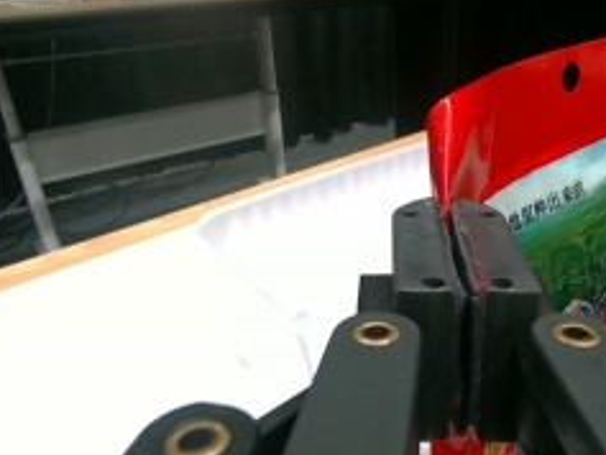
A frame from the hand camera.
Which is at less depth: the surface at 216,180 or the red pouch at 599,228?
red pouch at 599,228

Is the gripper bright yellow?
No, it's black.

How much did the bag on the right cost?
Can't tell from the photo.

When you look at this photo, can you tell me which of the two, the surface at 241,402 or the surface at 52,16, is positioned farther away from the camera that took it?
surface at 52,16

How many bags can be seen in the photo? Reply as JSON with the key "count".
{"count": 1}

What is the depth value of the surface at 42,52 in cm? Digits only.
171

